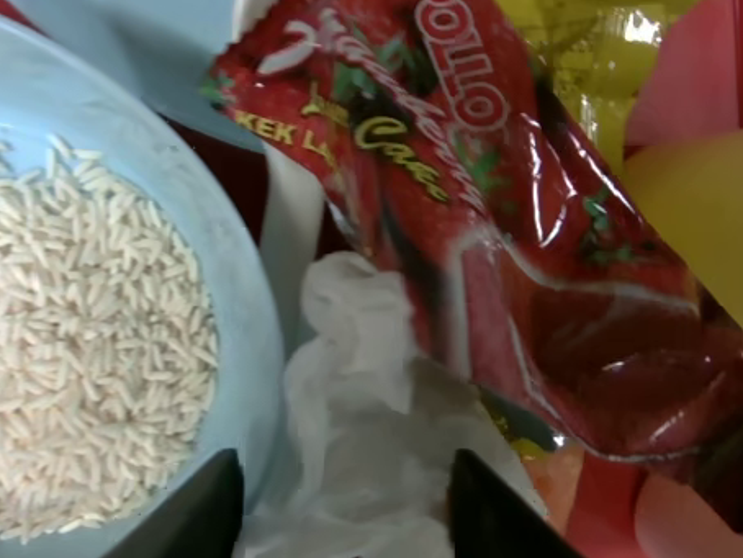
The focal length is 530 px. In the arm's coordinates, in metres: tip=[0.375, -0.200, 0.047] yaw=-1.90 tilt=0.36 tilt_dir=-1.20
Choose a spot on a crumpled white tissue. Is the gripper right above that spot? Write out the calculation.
Crumpled white tissue: at (367, 385)
Spot straight below the gripper: (345, 475)
Offset right in the picture ≈ 0.001 m
Offset up in the picture ≈ 0.021 m
Picture right, in the arm's axes = (cos(yaw), sin(yaw)) = (cos(-1.90), sin(-1.90)) = (-0.323, -0.946)
Picture up, in the arm's axes = (-sin(yaw), cos(yaw)) = (0.946, -0.323)
Move = offset right · picture right + offset up · picture up = 0.001 · (-0.323, -0.946) + 0.021 · (0.946, -0.323) = (0.020, -0.008) m
New position = tip + move = (0.375, -0.200) + (0.020, -0.008) = (0.395, -0.208) m
Distance to move = √(0.020² + (-0.008)²) = 0.022 m
Lined up (within 0.02 m)? 0.022 ≥ 0.02, so no
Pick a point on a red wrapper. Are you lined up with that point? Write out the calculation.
Red wrapper: at (514, 223)
Spot straight below the gripper: (345, 475)
Offset right in the picture ≈ 0.020 m
Offset up in the picture ≈ 0.047 m
Picture right, in the arm's axes = (cos(yaw), sin(yaw)) = (cos(-1.90), sin(-1.90)) = (-0.323, -0.946)
Picture up, in the arm's axes = (-sin(yaw), cos(yaw)) = (0.946, -0.323)
Move = offset right · picture right + offset up · picture up = 0.020 · (-0.323, -0.946) + 0.047 · (0.946, -0.323) = (0.038, -0.034) m
New position = tip + move = (0.375, -0.200) + (0.038, -0.034) = (0.413, -0.234) m
Distance to move = √(0.038² + (-0.034)²) = 0.051 m
Lined up (within 0.02 m)? 0.051 ≥ 0.02, so no
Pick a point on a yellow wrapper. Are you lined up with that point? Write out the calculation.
Yellow wrapper: at (612, 43)
Spot straight below the gripper: (345, 475)
Offset right in the picture ≈ 0.055 m
Offset up in the picture ≈ 0.078 m
Picture right, in the arm's axes = (cos(yaw), sin(yaw)) = (cos(-1.90), sin(-1.90)) = (-0.323, -0.946)
Picture up, in the arm's axes = (-sin(yaw), cos(yaw)) = (0.946, -0.323)
Move = offset right · picture right + offset up · picture up = 0.055 · (-0.323, -0.946) + 0.078 · (0.946, -0.323) = (0.056, -0.077) m
New position = tip + move = (0.375, -0.200) + (0.056, -0.077) = (0.431, -0.277) m
Distance to move = √(0.056² + (-0.077)²) = 0.095 m
Lined up (within 0.02 m)? 0.095 ≥ 0.02, so no
